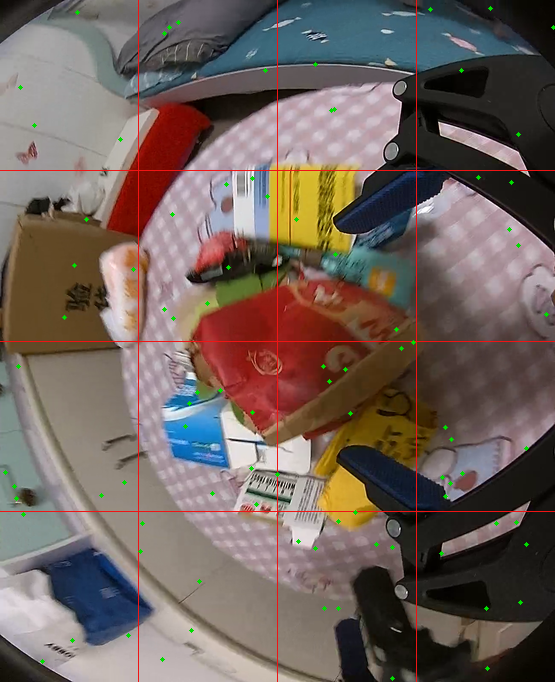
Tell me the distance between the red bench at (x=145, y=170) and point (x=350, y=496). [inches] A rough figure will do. 55 in.
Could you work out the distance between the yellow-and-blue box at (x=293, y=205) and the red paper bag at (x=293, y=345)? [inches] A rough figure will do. 4 in.
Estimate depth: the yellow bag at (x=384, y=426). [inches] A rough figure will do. 5 in.
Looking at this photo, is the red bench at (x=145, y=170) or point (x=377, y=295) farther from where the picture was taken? The red bench at (x=145, y=170).
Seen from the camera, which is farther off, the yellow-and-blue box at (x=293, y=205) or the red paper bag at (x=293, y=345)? The yellow-and-blue box.
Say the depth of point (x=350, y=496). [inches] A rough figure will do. 6 in.
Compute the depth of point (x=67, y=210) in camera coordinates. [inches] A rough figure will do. 35 in.
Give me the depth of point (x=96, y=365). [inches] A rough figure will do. 33 in.
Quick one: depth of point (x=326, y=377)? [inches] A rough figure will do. 5 in.
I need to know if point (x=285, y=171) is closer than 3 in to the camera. No.
